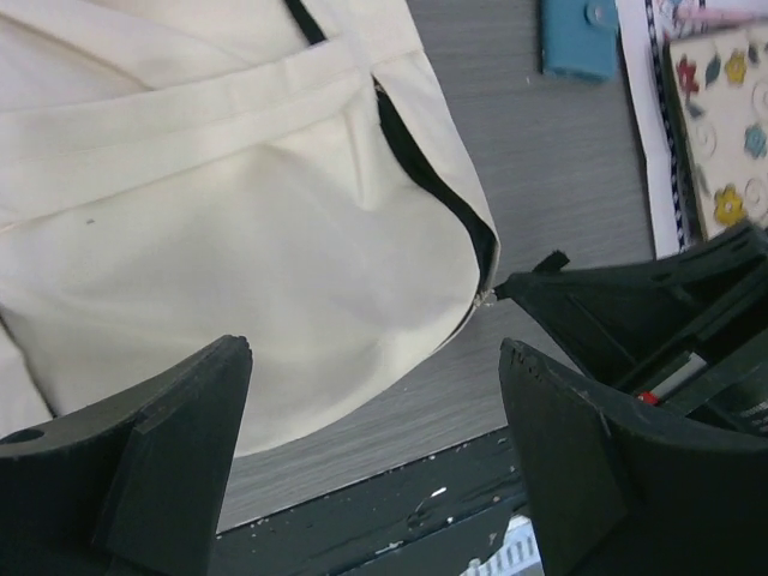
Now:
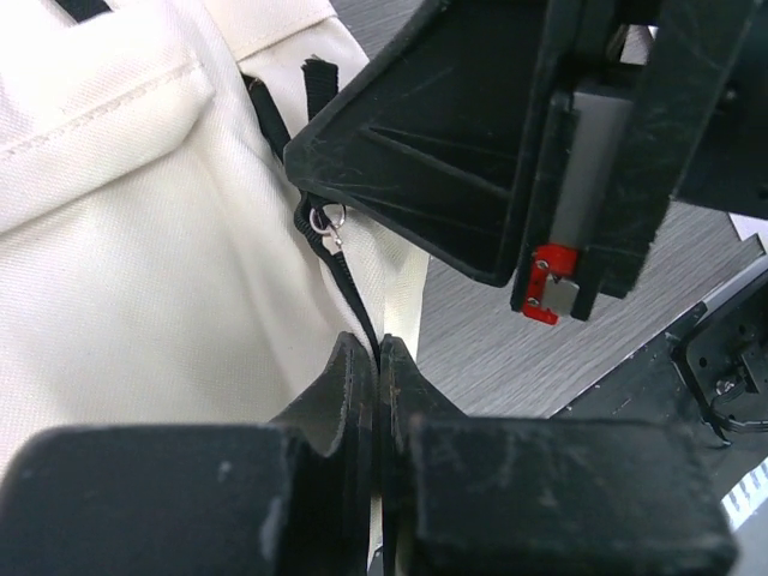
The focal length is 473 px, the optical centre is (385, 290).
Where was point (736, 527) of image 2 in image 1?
on the gripper
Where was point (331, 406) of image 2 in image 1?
on the gripper
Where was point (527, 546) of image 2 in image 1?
on the gripper
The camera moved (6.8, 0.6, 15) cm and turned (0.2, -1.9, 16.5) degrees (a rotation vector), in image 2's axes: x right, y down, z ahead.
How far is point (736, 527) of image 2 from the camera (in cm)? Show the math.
Match in image 1: it moves with the camera, so can't triangulate
Depth by eye ≈ 3.0 cm
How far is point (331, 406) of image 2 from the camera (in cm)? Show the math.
Match in image 1: it moves with the camera, so can't triangulate
Depth by eye ≈ 8.8 cm
